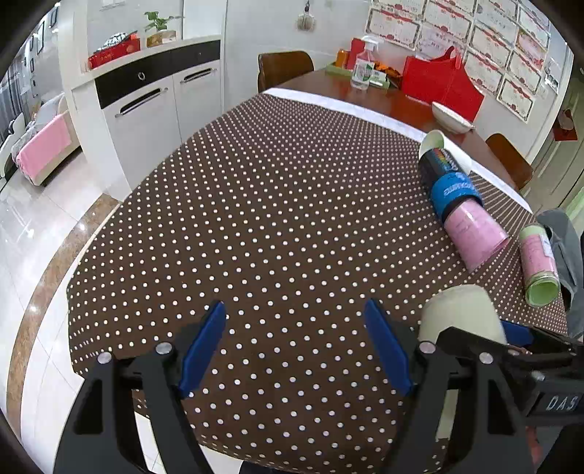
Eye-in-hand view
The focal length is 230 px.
Range to the red bag near (440, 86)? No need to be exact. Say it as you would aloud.

sixty-eight centimetres

What's the distance to the spot at (412, 156) from the camera position? No need to be exact. Say it as you would aloud.

thirty-five centimetres

Next: the spot at (431, 242) or the white bowl near (451, 117), which is closer to the camera?

the spot at (431, 242)

Distance between the white bowl near (451, 117) and the spot at (172, 384) please
No need to be exact. Say it as you would aloud.

eighty-five centimetres

Say the depth of the spot at (111, 155). No need to be exact. Say it as you would aloud.

seventy-two centimetres

